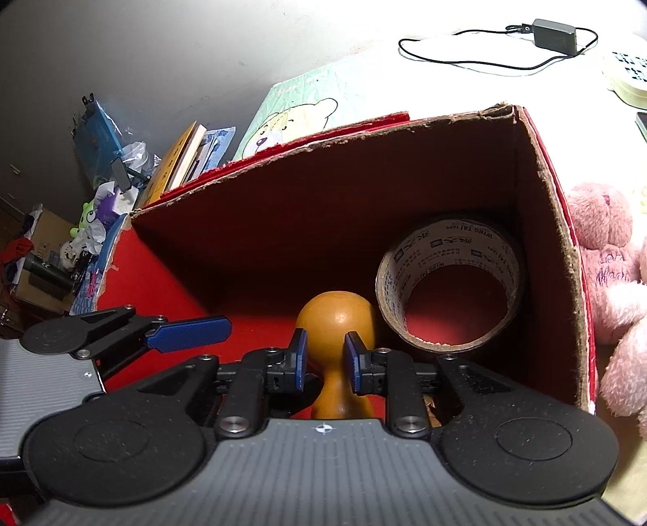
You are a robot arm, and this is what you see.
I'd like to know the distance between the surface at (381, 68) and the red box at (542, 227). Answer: It comes to 413mm.
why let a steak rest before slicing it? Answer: Resting helps the meat keep more of its juices when you cut it.
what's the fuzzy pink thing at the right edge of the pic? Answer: a pink plush toy
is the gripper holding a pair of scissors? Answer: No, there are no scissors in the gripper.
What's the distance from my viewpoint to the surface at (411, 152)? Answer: Around 136mm.
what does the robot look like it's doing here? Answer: It seems to be picking up or placing a rounded orange-brown object in an open container.
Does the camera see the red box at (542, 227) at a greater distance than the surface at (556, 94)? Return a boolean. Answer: False
